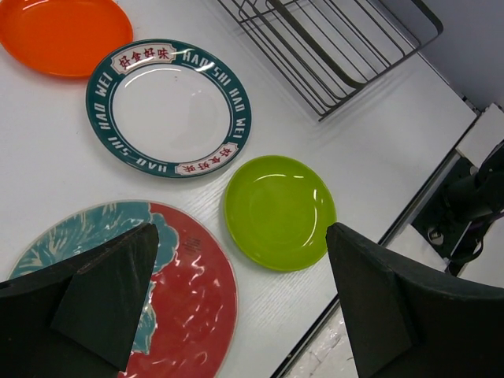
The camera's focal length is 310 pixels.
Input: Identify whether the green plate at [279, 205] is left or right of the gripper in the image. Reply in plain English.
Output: Right.
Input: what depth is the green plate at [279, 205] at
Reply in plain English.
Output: The depth is 0.40 metres.
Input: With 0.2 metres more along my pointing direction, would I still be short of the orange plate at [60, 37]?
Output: yes
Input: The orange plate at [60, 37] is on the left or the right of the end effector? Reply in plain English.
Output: Left, no doubt.
